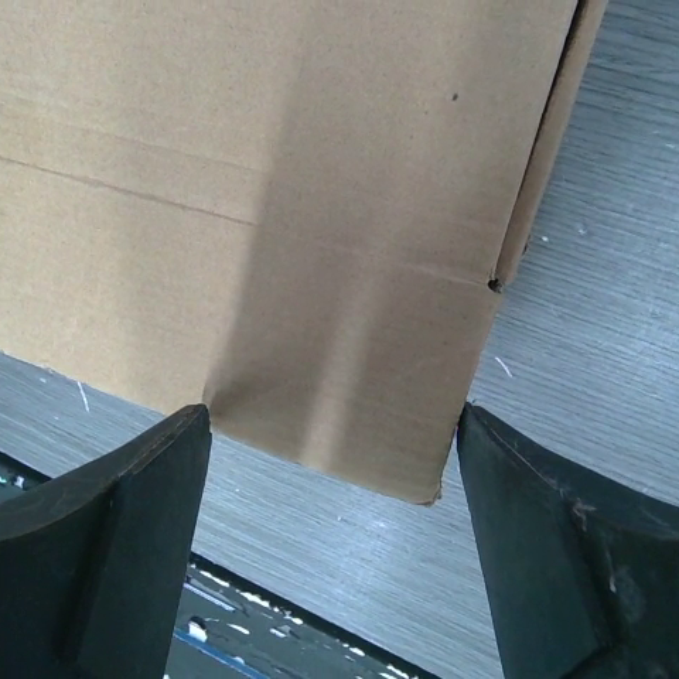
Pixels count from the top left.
Input: Should the end effector go left or right so it's aligned with the box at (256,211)?
Output: To grasp the box, the jaws have to slide left.
Input: How far does the hand have to reach forward to get level with the box?
Output: Measured along the approach axis, the fingertips are short of the box by 1.2 in.
